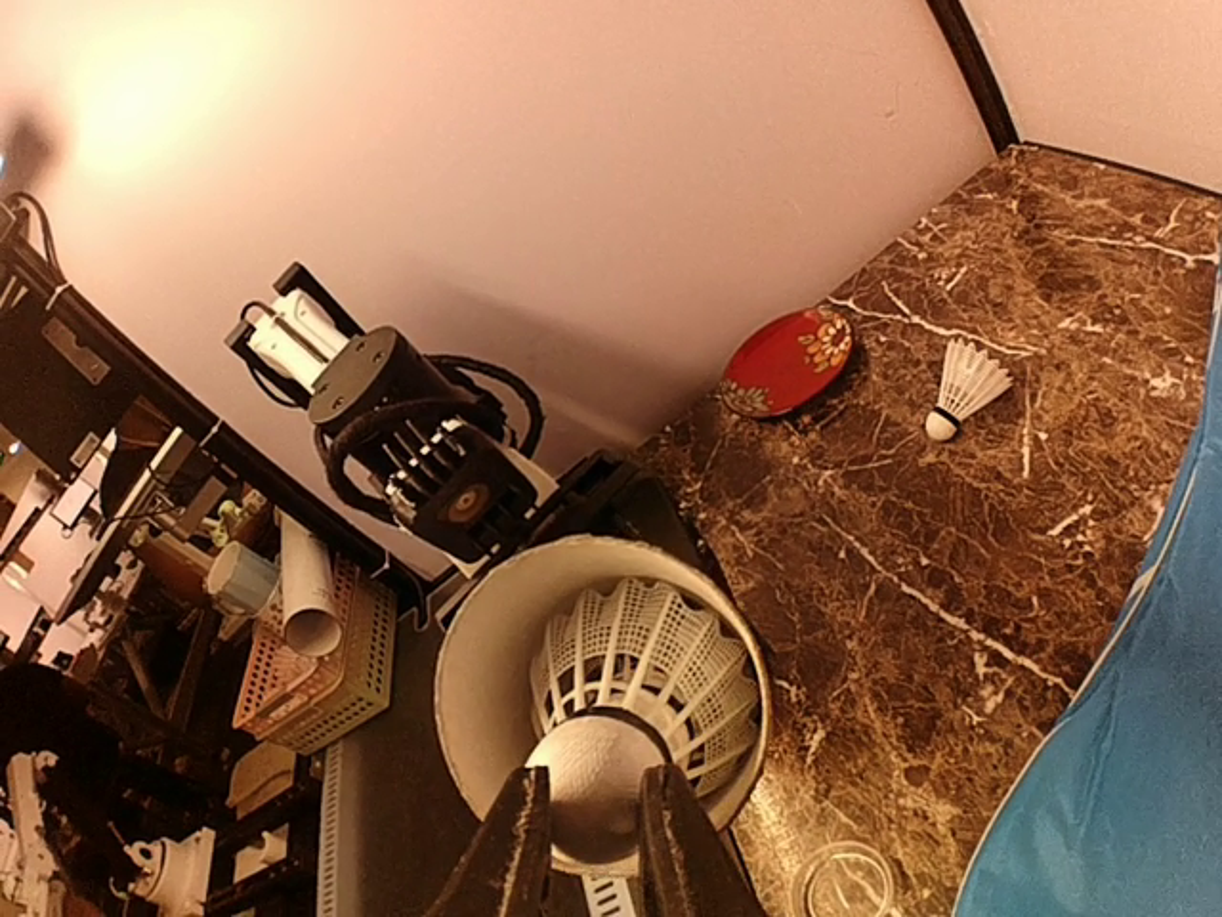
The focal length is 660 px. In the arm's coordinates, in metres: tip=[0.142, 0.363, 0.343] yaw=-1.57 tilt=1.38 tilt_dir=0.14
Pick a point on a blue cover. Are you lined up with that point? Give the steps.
Blue cover: pixel (1110, 822)
Going straight down, the gripper lands at: (595, 792)
Gap right in the picture ≈ 0.104 m
Gap up in the picture ≈ 0.020 m (as if seen from straight overhead; perspective puts the point's pixel below the landing spot)
Picture right, in the arm's axes = (cos(yaw), sin(yaw)) = (cos(-1.57), sin(-1.57)) = (0.001, -1.000)
Picture up, in the arm's axes = (-sin(yaw), cos(yaw)) = (1.000, 0.001)
Move = gap right × picture right + gap up × picture up = 0.104 × (0.001, -1.000) + 0.020 × (1.000, 0.001) = (0.020, -0.104) m
Goal = tip + move = (0.142, 0.363) + (0.020, -0.104) = (0.162, 0.259) m
Length of the move = √(0.020² + (-0.104)²) = 0.106 m
Lined up (within 0.02 m)? 0.106 ≥ 0.02, so no
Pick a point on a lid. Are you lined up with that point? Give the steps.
Lid: pixel (846, 879)
Going straight down, the gripper lands at: (595, 792)
Gap right in the picture ≈ -0.056 m (as if seen from straight overhead; perspective puts the point's pixel right of the landing spot)
Gap up in the picture ≈ 0.049 m (as if seen from straight overhead; perspective puts the point's pixel below the landing spot)
Picture right, in the arm's axes = (cos(yaw), sin(yaw)) = (cos(-1.57), sin(-1.57)) = (0.001, -1.000)
Picture up, in the arm's axes = (-sin(yaw), cos(yaw)) = (1.000, 0.001)
Move = gap right × picture right + gap up × picture up = -0.056 × (0.001, -1.000) + 0.049 × (1.000, 0.001) = (0.049, 0.056) m
Goal = tip + move = (0.142, 0.363) + (0.049, 0.056) = (0.191, 0.419) m
Length of the move = √(0.049² + 0.056²) = 0.074 m
Lined up (within 0.02 m)? 0.074 ≥ 0.02, so no
